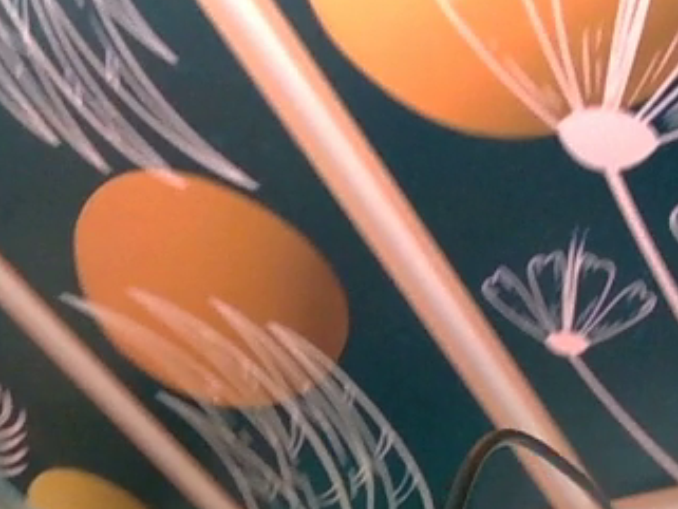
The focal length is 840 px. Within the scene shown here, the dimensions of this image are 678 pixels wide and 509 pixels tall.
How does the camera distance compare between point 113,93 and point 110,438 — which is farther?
point 110,438

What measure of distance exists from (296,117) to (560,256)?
195 mm

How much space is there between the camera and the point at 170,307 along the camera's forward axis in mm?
689

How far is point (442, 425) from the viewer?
669 millimetres

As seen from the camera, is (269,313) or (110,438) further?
(110,438)

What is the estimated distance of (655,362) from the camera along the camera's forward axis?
569mm

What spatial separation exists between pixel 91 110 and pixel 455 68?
260mm

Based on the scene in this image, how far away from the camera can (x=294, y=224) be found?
0.60 meters

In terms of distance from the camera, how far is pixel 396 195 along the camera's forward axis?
1.842ft

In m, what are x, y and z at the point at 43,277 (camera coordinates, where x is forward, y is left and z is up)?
(0.717, 0.244, -0.021)

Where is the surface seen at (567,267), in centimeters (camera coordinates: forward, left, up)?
(55.0, -15.3, -0.8)

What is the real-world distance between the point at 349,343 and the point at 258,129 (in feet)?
0.60

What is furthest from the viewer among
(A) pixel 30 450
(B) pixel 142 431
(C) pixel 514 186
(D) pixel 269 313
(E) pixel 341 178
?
(A) pixel 30 450

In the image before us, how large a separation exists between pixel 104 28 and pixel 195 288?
204mm

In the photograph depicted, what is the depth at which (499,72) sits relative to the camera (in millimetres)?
493

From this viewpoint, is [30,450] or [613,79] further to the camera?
[30,450]

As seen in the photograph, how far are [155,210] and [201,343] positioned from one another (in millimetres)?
127

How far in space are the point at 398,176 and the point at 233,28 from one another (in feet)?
0.45

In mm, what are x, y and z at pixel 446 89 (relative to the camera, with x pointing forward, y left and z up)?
(509, -66, 98)

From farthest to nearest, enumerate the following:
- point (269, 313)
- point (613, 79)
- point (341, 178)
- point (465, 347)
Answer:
point (269, 313)
point (465, 347)
point (341, 178)
point (613, 79)

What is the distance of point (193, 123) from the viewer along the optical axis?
58.3cm

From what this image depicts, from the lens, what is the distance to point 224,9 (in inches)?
20.80

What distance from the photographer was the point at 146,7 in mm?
544
